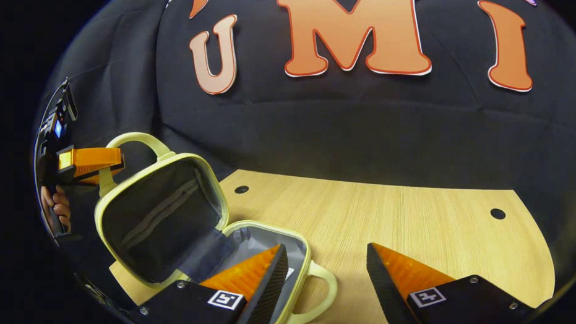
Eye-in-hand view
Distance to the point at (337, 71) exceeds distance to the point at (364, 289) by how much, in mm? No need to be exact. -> 148 mm
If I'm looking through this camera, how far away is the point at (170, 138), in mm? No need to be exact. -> 863 mm
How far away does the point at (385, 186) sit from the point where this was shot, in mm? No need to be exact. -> 562 mm
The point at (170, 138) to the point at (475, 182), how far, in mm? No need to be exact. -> 1261 mm
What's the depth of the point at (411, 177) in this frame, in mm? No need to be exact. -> 499 mm
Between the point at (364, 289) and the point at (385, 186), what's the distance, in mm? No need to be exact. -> 383 mm
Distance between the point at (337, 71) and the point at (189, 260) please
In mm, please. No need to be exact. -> 578 mm
